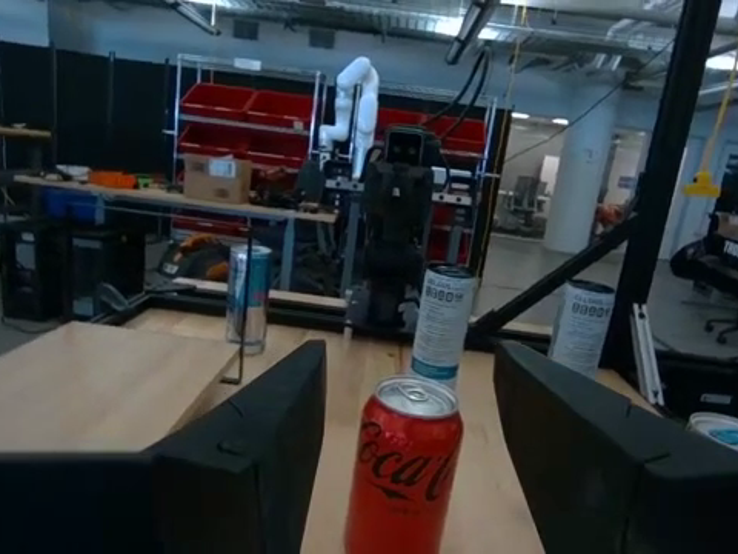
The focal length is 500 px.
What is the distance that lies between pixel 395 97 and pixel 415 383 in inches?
161.19

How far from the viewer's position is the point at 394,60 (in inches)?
190.79

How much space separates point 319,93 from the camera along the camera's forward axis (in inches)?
149.39

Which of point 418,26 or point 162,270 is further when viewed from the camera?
point 418,26

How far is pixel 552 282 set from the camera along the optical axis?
0.727 meters

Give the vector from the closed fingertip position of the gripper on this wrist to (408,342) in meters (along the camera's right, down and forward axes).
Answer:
(0.049, 0.080, 0.655)

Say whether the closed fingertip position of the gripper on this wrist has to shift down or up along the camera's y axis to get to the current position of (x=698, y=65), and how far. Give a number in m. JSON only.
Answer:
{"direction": "up", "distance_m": 0.304}

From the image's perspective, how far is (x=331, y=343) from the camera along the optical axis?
0.730 m

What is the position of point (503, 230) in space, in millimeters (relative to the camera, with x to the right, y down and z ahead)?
(1322, -459, 4868)

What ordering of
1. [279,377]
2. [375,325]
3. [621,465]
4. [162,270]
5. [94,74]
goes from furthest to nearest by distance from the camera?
[94,74] > [162,270] > [375,325] > [279,377] > [621,465]

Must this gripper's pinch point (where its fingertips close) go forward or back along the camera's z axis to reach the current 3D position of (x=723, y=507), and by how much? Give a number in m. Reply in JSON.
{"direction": "back", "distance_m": 0.062}

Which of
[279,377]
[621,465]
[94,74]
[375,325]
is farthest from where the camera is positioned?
[94,74]

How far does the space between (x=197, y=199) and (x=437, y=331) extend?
2.434m

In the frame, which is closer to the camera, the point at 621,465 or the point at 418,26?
the point at 621,465

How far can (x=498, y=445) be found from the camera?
1.670 ft

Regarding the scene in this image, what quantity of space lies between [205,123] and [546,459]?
391.0 centimetres

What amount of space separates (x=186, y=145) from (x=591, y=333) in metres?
3.615

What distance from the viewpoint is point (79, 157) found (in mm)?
3792

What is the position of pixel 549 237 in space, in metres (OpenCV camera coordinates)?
(1.762, -0.381, 4.818)

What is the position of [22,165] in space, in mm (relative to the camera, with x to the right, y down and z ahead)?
(-2446, -786, 3527)

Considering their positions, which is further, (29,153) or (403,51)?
(403,51)

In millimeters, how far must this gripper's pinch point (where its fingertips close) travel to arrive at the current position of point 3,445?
358

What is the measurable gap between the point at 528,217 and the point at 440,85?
1.554 metres

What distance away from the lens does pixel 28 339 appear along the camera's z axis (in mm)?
2590

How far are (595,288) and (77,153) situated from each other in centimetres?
417.7

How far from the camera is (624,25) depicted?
4606 millimetres

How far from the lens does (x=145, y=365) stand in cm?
48.0
